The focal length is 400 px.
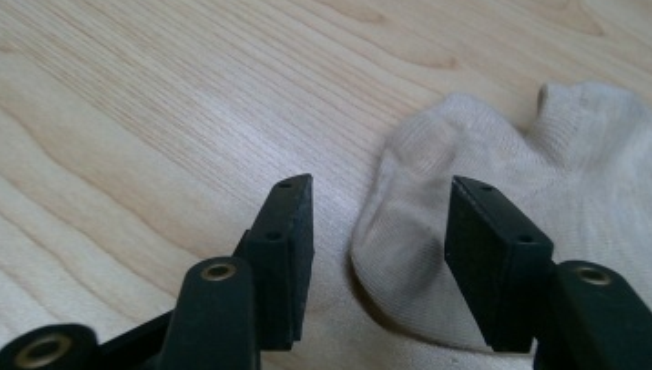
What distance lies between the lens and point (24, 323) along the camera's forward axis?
100 mm

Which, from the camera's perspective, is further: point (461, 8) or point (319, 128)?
point (461, 8)

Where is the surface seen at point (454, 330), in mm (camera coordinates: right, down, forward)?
(36, 40, 106)

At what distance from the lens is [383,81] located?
144 millimetres

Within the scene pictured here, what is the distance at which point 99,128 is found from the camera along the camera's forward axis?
0.125m

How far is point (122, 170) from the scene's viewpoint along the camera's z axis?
0.120m

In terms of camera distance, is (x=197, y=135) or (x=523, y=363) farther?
(x=197, y=135)

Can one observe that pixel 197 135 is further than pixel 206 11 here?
No

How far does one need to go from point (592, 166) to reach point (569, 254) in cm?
3.4

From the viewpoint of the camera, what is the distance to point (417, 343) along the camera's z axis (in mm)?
107

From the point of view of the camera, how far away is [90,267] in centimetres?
10.7

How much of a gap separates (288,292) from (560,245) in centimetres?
9.4

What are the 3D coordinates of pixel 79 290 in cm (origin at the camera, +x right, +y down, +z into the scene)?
(-6.3, 2.7, 10.5)

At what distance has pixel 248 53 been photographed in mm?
143

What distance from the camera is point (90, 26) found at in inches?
5.53

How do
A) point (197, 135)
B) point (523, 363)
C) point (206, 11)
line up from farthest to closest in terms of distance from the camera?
point (206, 11)
point (197, 135)
point (523, 363)

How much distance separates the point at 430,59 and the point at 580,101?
0.055 meters

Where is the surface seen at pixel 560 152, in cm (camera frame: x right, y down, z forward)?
(7.8, -1.1, 12.7)

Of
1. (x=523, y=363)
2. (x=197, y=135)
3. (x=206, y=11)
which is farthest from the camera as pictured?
(x=206, y=11)

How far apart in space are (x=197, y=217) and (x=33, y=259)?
4.2cm

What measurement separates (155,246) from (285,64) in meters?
0.075

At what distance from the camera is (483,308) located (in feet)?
0.252

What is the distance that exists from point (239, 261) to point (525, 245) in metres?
0.050
